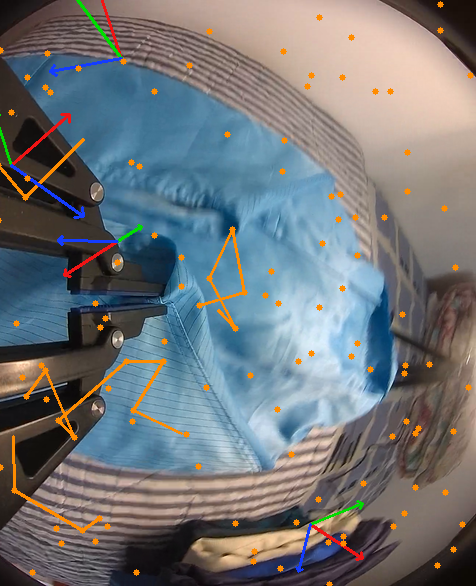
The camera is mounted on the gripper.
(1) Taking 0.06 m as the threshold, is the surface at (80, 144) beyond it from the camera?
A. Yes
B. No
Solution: A.
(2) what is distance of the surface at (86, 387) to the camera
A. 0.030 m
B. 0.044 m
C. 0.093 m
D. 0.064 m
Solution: D.
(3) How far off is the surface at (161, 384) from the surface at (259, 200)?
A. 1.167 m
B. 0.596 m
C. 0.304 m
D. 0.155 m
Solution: D.
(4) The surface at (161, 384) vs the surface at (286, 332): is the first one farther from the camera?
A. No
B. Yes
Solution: A.
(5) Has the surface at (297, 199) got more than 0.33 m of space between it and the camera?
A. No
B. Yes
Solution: A.
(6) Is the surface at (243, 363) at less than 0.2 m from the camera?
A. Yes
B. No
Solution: A.
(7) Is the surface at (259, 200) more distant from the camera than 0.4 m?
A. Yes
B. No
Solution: B.
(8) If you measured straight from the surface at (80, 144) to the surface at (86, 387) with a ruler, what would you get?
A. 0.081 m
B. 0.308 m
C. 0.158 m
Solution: C.
